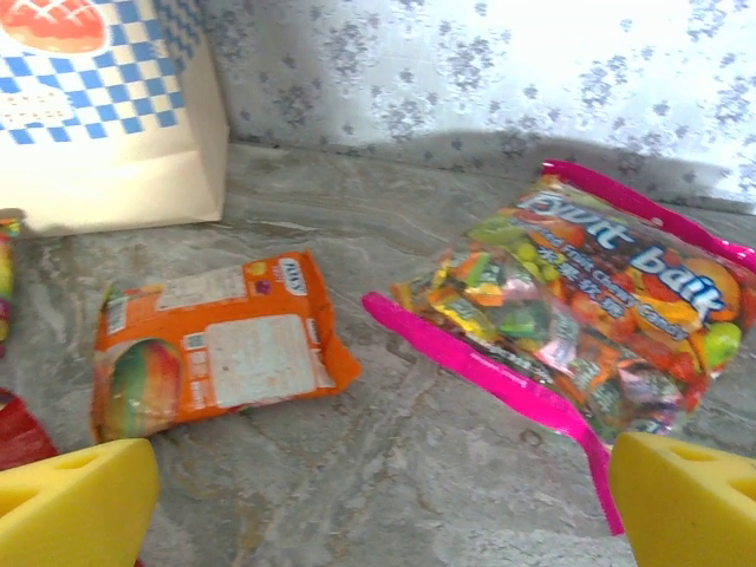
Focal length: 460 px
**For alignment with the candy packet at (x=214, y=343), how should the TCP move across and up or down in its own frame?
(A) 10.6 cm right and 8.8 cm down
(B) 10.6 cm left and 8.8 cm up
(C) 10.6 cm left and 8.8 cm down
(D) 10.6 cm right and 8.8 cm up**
C

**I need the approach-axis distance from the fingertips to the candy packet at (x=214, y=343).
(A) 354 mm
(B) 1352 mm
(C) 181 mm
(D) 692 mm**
C

